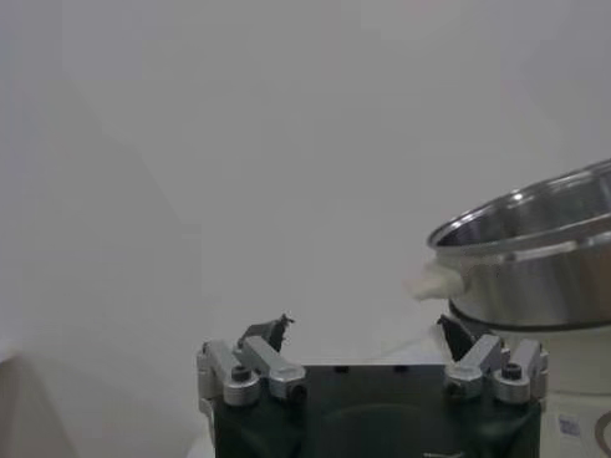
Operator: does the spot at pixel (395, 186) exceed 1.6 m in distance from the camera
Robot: no
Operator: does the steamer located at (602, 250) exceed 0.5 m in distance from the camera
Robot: no
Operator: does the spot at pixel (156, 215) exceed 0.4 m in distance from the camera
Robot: yes
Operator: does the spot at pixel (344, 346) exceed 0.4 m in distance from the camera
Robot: yes
